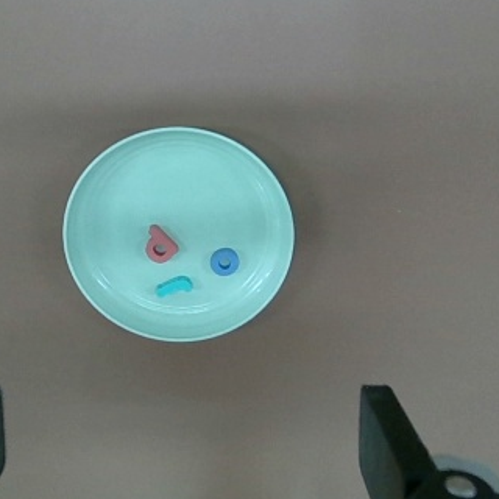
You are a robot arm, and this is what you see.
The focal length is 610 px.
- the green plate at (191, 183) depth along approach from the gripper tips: 0.368 m
